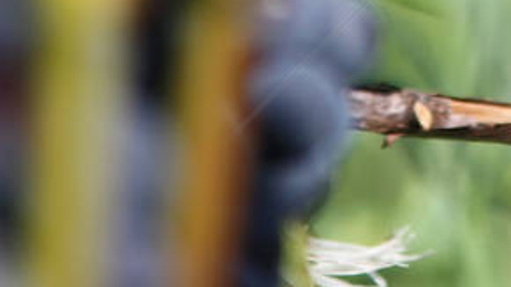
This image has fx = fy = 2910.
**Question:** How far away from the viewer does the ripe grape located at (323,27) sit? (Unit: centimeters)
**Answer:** 42.1 cm

